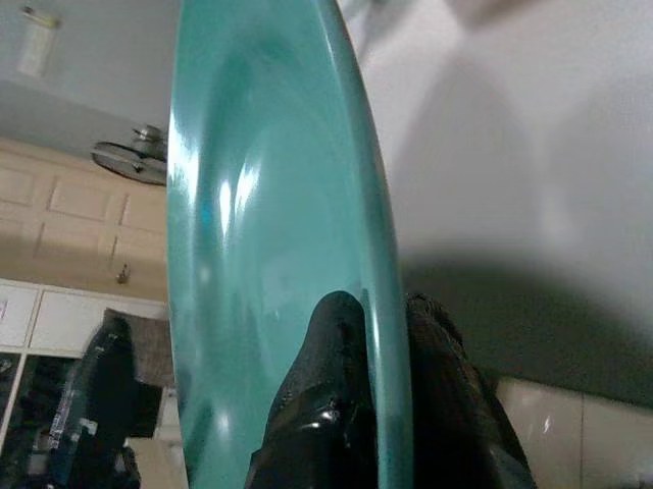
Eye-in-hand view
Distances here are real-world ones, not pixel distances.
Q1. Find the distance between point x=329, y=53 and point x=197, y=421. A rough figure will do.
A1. 18 centimetres

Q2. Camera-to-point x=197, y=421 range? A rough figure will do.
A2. 20 centimetres

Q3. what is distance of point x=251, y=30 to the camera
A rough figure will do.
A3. 12 centimetres

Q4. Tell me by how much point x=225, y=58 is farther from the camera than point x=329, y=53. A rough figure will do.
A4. 8 centimetres

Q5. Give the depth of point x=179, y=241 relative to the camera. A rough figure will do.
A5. 21 centimetres

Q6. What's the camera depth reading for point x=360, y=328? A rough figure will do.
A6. 7 centimetres

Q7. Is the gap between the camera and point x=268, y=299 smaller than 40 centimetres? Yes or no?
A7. yes

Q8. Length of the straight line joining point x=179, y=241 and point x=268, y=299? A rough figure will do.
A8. 8 centimetres

